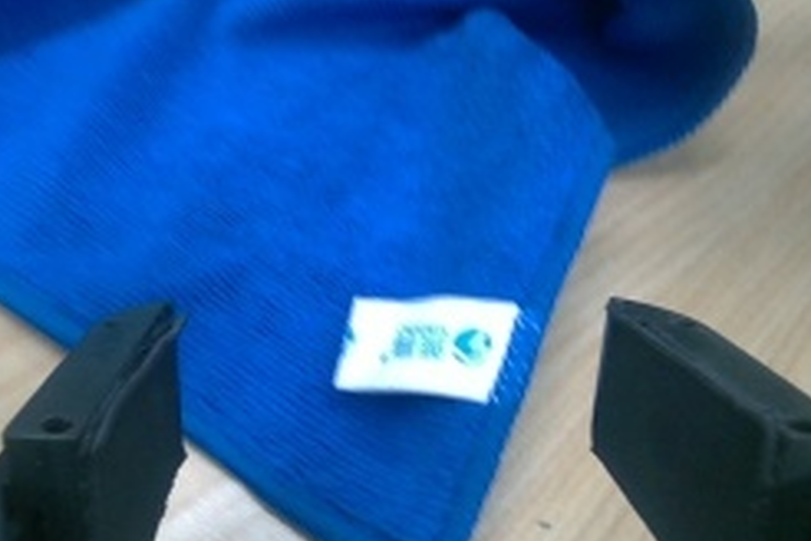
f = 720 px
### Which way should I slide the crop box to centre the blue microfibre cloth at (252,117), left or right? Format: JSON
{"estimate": "left"}

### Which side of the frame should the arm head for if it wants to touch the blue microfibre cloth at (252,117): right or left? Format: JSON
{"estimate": "left"}

